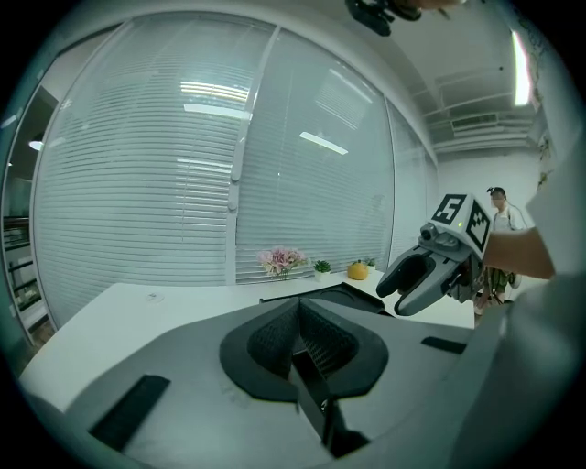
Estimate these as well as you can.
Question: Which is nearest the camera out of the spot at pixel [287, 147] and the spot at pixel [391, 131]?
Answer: spot at pixel [287, 147]

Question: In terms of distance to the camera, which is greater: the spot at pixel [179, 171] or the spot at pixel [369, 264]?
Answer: spot at pixel [369, 264]

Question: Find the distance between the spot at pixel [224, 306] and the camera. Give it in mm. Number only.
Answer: 324

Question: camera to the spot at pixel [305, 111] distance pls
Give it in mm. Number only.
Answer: 535

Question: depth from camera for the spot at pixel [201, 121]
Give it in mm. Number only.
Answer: 357

